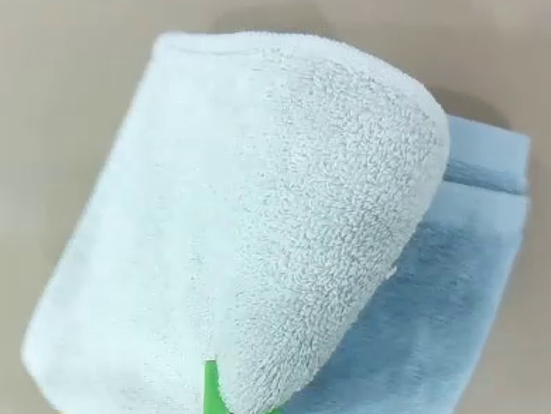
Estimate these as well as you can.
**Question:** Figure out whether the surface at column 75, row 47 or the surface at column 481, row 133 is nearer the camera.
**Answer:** the surface at column 481, row 133

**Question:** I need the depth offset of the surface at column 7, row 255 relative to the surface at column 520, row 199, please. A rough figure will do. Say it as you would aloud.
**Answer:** nine centimetres

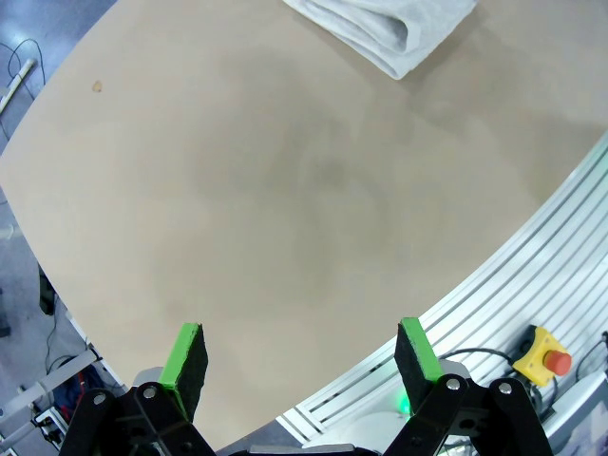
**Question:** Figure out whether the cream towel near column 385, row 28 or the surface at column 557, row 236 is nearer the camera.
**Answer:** the cream towel near column 385, row 28

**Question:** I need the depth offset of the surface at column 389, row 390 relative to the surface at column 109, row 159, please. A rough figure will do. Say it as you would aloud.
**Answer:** thirteen centimetres

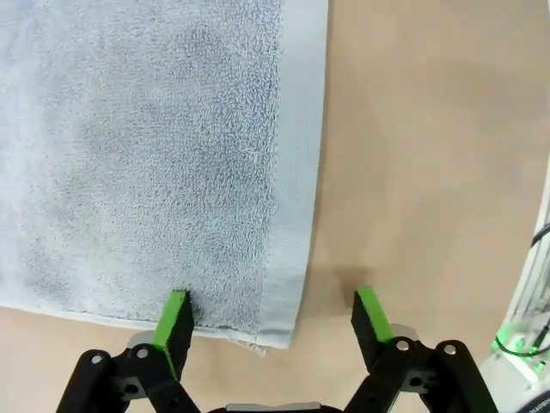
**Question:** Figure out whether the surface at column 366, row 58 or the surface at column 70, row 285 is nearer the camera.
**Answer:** the surface at column 366, row 58

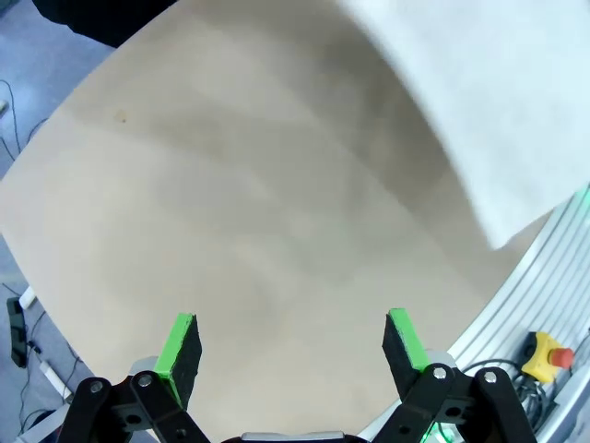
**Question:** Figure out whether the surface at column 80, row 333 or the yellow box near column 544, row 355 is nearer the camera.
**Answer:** the surface at column 80, row 333

